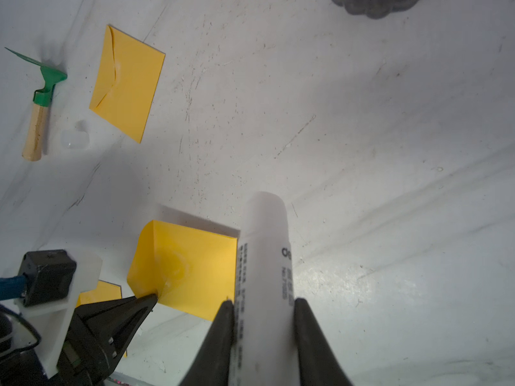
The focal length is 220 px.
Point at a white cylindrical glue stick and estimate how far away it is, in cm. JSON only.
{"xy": [264, 350], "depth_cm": 6.8}
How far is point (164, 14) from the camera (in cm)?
25.5
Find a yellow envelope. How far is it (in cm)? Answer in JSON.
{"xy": [131, 62], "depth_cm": 28.1}
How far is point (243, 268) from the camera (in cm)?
9.1
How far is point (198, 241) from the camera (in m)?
0.253
